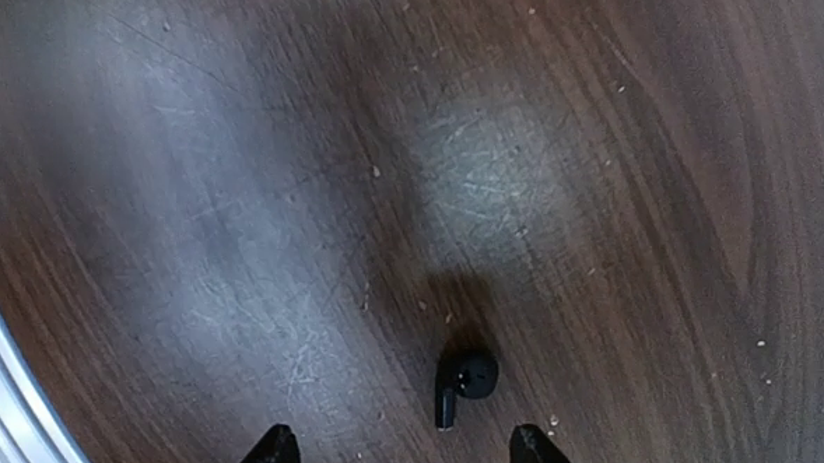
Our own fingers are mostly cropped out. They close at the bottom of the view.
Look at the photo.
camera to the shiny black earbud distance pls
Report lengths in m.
The shiny black earbud is at a depth of 0.134 m.
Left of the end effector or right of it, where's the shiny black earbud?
Measured against the claw, the shiny black earbud lies right.
